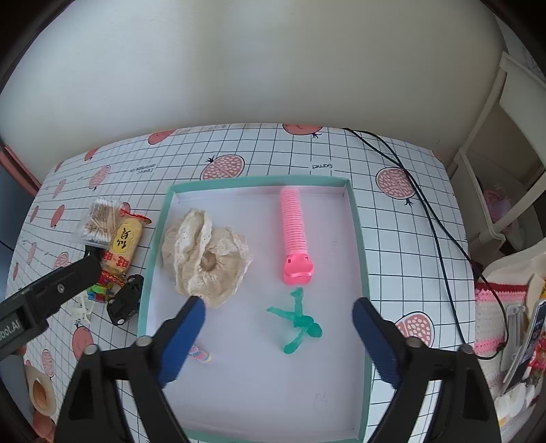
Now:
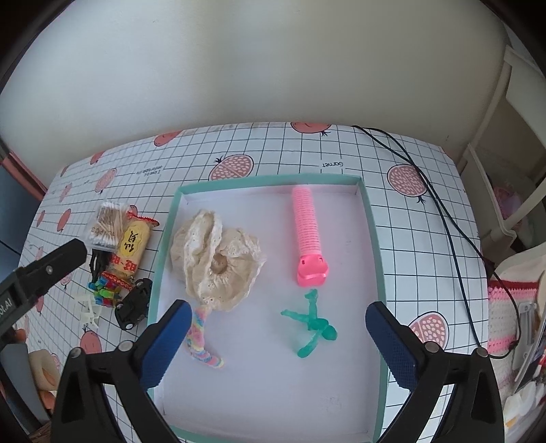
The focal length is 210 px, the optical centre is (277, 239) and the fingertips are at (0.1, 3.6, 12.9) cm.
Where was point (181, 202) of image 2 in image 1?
[173, 200]
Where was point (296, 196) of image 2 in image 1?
[283, 197]
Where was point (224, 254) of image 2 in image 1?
[213, 252]
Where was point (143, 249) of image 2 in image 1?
[135, 246]
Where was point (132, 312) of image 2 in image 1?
[124, 308]
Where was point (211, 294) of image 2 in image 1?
[200, 290]
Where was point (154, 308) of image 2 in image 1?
[145, 304]
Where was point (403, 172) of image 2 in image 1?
[392, 175]
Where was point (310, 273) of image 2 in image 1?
[295, 271]
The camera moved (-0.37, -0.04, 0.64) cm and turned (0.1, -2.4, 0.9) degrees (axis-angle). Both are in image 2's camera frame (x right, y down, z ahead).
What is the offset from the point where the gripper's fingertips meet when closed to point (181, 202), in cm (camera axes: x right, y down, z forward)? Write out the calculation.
Match in image 1: (173, 200)
Lens distortion: too large to triangulate
Depth by eye ≈ 24.7 cm
Right of the camera ≈ -12.3 cm
Down from the camera ≈ -4.8 cm
Offset = (right, down, depth) - fingertips = (-12.3, -4.8, 24.7) - (0.1, 3.6, 12.9) = (-12.4, -8.4, 11.8) cm
Would the fingertips close on that exact spot? no
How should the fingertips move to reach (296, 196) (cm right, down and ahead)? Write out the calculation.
Match in image 1: (283, 197)
Lens distortion: small
Without the rotation = (283, 197) rotated by (-0.1, 2.4, -0.9) degrees = (291, 197)
Shift in x = 291 - 296 = -5 px, too small to triangulate
Depth by eye ≈ 22.3 cm
Right of the camera = (x - centre x) * depth / focal length = (296 - 277) * 22.3 / 210 = 2.0 cm
Down from the camera = (y - centre y) * depth / focal length = (196 - 239) * 22.3 / 210 = -4.6 cm
Offset = (right, down, depth) - fingertips = (2.0, -4.6, 22.3) - (0.1, 3.6, 12.9) = (1.9, -8.2, 9.4) cm
Would the fingertips close on that exact spot? no
